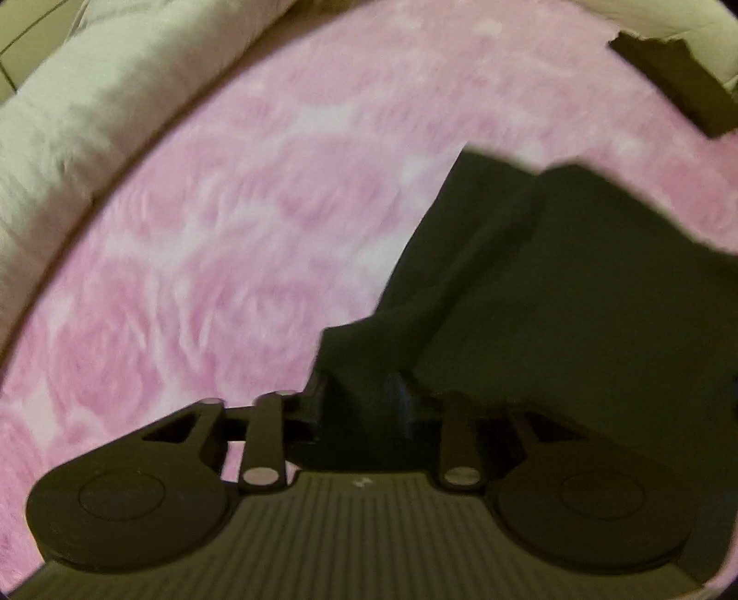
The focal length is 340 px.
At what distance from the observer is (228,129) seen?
0.864ft

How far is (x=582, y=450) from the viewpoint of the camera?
6.3 centimetres

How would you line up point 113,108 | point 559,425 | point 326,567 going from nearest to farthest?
point 326,567 < point 559,425 < point 113,108

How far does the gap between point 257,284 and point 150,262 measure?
9.6 centimetres

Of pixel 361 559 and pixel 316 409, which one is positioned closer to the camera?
pixel 361 559

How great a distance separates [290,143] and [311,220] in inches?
3.29

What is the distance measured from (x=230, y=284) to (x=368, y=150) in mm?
146

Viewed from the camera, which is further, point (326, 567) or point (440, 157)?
point (440, 157)

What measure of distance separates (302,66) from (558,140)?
27.0 cm

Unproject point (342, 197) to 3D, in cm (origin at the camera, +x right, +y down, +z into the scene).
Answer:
(-1.9, -7.7, 23.4)

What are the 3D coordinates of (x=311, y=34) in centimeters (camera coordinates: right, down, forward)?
(-7.2, -33.7, 32.2)

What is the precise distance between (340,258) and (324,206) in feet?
0.14

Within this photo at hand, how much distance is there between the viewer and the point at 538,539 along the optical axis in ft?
0.14

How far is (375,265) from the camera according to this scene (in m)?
0.22

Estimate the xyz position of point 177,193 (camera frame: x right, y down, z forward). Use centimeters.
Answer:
(-15.8, -9.3, 24.0)

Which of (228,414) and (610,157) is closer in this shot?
(228,414)

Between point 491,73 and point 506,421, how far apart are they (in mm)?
371

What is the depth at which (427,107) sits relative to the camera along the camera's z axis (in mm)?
271

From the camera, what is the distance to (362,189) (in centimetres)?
23.6

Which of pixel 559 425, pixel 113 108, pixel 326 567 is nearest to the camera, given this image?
pixel 326 567

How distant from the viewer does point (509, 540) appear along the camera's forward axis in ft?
0.14

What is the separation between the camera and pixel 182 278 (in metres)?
0.22

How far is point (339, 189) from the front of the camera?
0.24 m
